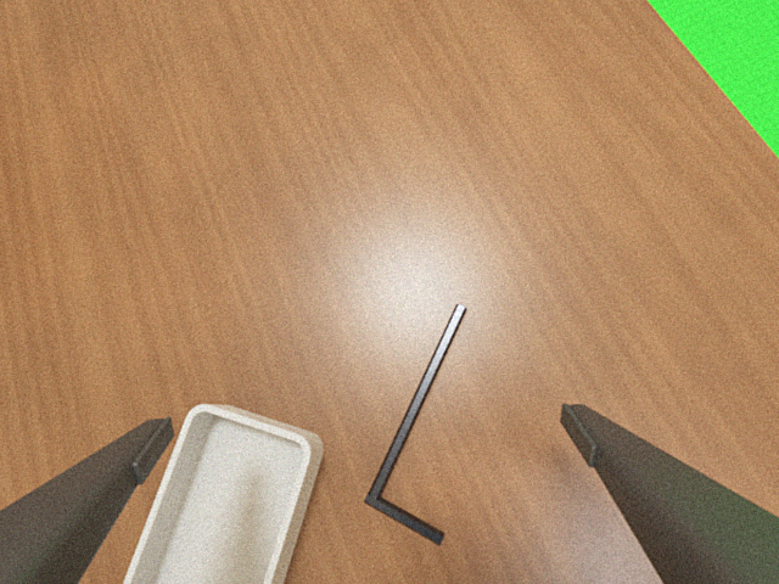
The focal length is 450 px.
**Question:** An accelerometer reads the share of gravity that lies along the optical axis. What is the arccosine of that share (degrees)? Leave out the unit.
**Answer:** 17

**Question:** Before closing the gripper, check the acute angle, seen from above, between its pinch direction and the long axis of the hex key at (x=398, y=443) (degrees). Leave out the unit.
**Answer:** 62

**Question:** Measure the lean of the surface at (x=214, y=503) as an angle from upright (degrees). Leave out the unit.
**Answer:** 90

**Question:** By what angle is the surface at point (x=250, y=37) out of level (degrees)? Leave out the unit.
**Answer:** 0

